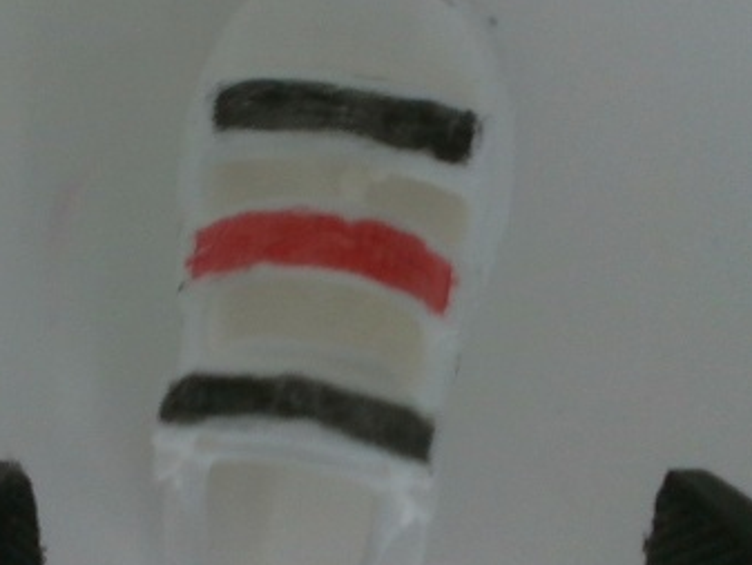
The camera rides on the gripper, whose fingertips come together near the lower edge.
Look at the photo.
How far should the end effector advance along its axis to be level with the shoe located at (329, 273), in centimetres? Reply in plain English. Projected onto the approach axis, the distance from the fingertips to the shoe located at (329, 273) comes to 3.8 centimetres.
